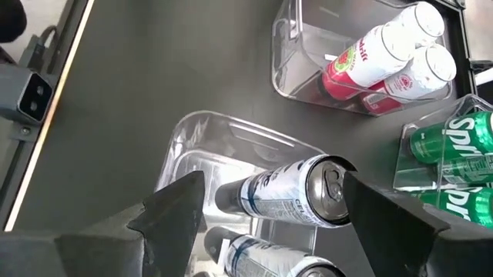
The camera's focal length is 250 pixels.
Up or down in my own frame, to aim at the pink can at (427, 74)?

For the jaws to point directly at the pink can at (427, 74), the camera frame direction is up.

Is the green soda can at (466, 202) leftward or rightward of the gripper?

In this image, the green soda can at (466, 202) sits on the gripper's right.

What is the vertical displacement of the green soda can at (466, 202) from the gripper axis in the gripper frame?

The end-effector-frame vertical offset from the gripper line to the green soda can at (466, 202) comes out to 134 mm down.

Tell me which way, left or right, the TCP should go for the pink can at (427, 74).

From the hand's current position, the pink can at (427, 74) is to the right.

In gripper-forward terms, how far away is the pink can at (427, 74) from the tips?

The approach-axis offset between the TCP and the pink can at (427, 74) is 238 mm.

